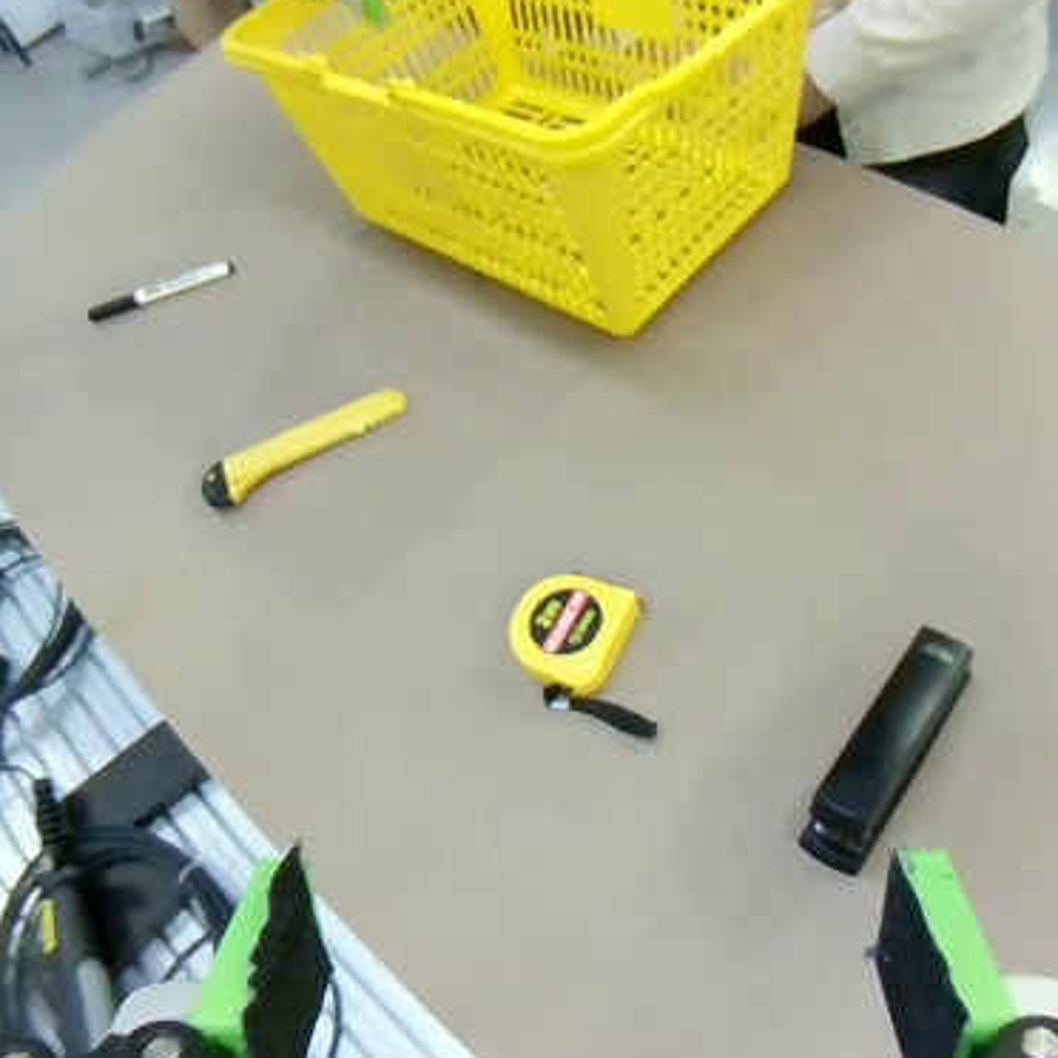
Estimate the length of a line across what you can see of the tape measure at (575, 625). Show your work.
Real size: about 7.4 cm
Opposite edges: (570, 574), (586, 713)
Size in the image = sqrt((586 - 570)^2 + (713 - 574)^2) = 140 px
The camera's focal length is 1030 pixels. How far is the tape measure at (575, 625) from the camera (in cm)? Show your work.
Depth = focal length * real size / size in the image = 1030 * 7.4 / 140 = 54.4 cm
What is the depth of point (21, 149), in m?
2.899
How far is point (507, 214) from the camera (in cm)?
59.0
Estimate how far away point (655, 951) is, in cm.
45.5
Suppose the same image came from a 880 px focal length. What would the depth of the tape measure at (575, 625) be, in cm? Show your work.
Depth = focal length * real size / size in the image = 880 * 7.4 / 140 = 46.5 cm
